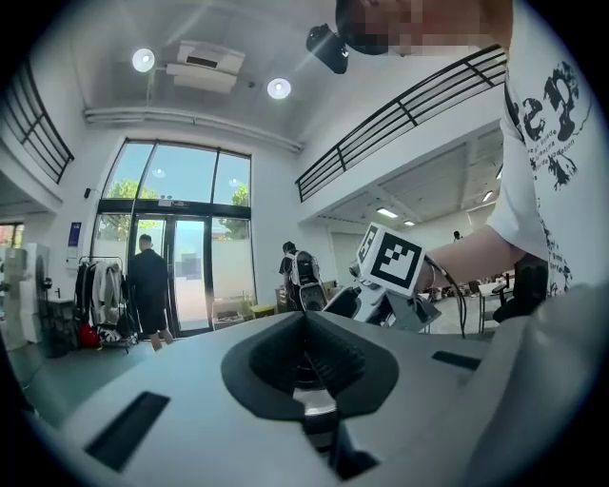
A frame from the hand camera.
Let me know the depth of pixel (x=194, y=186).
317.0 centimetres
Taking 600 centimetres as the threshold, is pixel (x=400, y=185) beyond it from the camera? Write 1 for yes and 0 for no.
0
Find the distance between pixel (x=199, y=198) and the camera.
320.1 centimetres
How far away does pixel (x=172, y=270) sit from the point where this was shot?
254.1 centimetres
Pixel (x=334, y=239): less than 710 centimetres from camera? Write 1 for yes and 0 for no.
1
